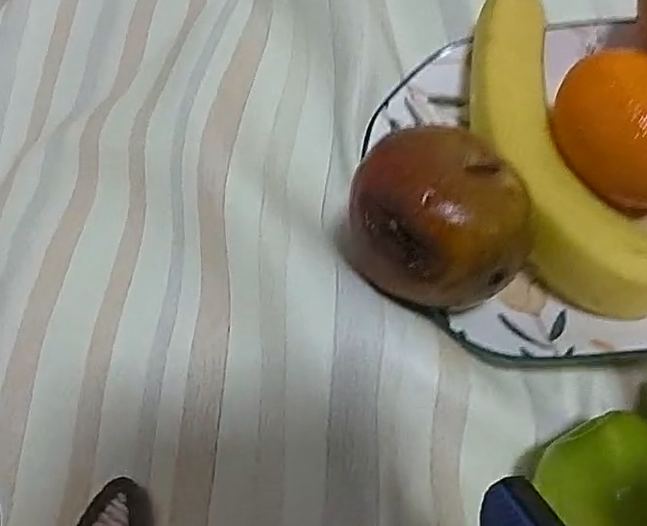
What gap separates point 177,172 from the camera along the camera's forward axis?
0.775 ft

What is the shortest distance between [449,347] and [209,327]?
0.279ft

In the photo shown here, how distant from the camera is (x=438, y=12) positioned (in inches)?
10.72

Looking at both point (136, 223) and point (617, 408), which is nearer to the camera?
point (617, 408)

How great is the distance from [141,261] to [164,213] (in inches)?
0.85

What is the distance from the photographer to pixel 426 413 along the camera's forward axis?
0.186 metres

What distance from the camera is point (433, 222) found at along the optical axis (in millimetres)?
171

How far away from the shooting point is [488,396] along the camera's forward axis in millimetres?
191

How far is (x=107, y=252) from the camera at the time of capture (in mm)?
235

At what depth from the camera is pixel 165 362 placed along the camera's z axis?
206mm

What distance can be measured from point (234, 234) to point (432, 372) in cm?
8.5

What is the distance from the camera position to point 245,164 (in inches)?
9.16

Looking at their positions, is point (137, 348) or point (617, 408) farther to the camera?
point (137, 348)

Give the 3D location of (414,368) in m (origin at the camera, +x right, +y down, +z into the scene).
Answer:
(0.031, 0.034, 0.192)

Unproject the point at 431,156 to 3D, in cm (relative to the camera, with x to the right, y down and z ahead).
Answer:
(3.4, -3.3, 18.0)

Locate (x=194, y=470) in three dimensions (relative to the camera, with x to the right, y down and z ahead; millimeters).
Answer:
(-42, 70, 186)

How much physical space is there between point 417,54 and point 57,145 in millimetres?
189

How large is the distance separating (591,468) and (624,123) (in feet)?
0.380

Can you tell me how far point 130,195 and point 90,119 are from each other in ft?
0.226

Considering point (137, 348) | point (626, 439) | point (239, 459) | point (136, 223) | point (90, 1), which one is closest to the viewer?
point (626, 439)

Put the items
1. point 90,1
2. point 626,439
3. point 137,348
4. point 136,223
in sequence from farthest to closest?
1. point 90,1
2. point 136,223
3. point 137,348
4. point 626,439

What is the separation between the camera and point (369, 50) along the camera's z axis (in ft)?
0.847

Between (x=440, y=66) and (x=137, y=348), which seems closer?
(x=137, y=348)
